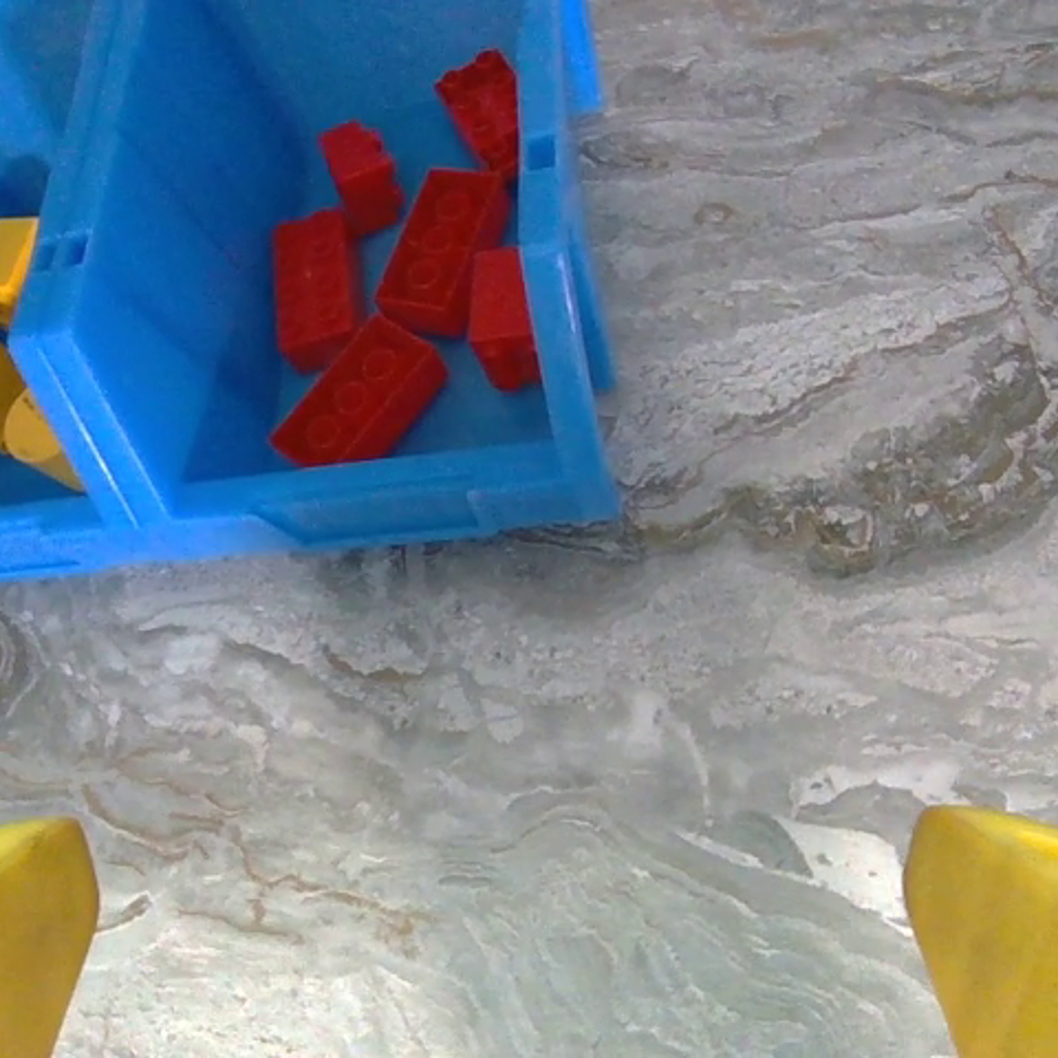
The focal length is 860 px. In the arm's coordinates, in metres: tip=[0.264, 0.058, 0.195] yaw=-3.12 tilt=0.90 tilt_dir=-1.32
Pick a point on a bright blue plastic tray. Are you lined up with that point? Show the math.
Bright blue plastic tray: at (153, 122)
Spot straight below the gripper: (672, 895)
Gap right in the image ≈ -0.137 m
Gap up in the image ≈ 0.240 m
Image right, in the arm's axes = (cos(yaw), sin(yaw)) = (cos(-3.12), sin(-3.12)) = (-1.000, -0.022)
Image up, in the arm's axes = (-sin(yaw), cos(yaw)) = (0.022, -1.000)
Move = gap right × image right + gap up × image up = -0.137 × (-1.000, -0.022) + 0.240 × (0.022, -1.000) = (0.142, -0.237) m
New position = tip + move = (0.264, 0.058) + (0.142, -0.237) = (0.406, -0.179) m
Distance to move = √(0.142² + (-0.237)²) = 0.276 m
Lined up (within 0.02 m)? 0.276 ≥ 0.02, so no
